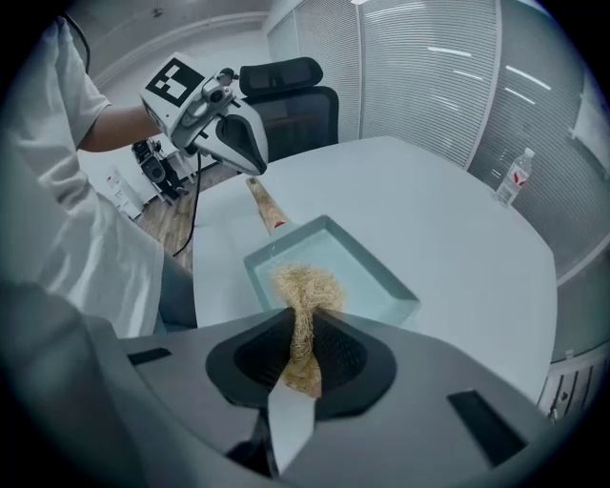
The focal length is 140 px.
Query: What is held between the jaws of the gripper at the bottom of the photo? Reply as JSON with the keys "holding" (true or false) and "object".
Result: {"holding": true, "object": "a brush-like item with tan bristles"}
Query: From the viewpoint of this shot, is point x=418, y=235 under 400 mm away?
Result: Yes
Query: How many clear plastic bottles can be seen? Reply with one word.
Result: One
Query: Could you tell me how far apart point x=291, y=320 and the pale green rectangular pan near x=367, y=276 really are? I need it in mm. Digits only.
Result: 123
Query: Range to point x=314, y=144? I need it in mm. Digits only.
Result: 542
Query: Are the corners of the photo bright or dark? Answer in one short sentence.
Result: The corners of the photo are dark.
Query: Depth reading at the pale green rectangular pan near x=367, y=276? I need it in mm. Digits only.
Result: 178
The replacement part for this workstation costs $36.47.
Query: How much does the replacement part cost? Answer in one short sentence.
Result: The replacement part costs $36.47.
